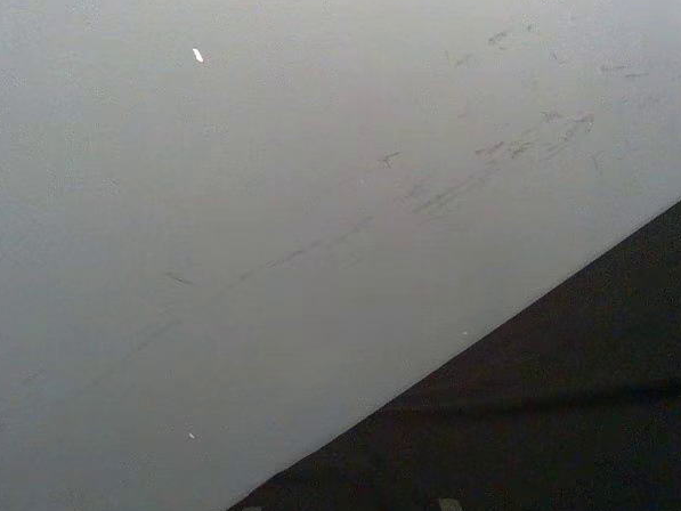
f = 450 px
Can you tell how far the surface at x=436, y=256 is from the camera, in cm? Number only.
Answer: 45.3
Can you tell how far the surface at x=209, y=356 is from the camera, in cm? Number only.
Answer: 39.6
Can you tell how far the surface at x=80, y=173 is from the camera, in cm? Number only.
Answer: 32.9
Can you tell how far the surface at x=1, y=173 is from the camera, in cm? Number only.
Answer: 31.2
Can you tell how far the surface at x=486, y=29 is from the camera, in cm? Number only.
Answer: 41.5
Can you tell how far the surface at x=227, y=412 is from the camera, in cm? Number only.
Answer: 41.5
